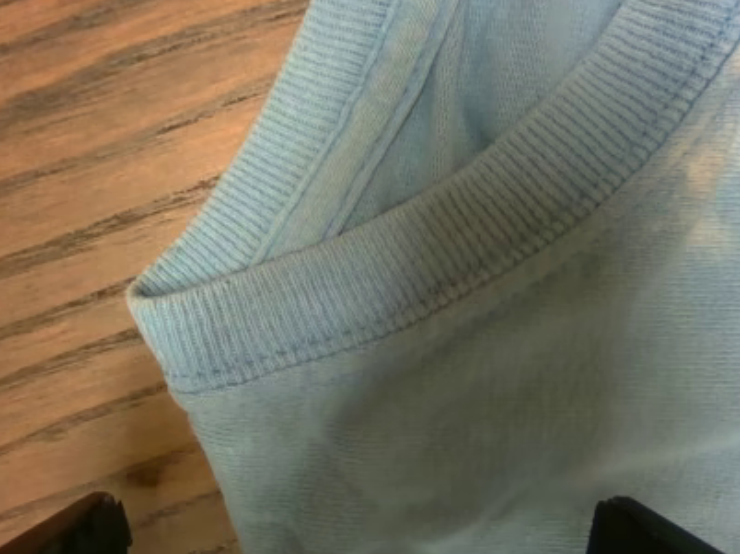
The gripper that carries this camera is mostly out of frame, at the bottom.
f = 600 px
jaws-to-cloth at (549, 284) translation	0.032 m right, 0.034 m up and 0.020 m forward.
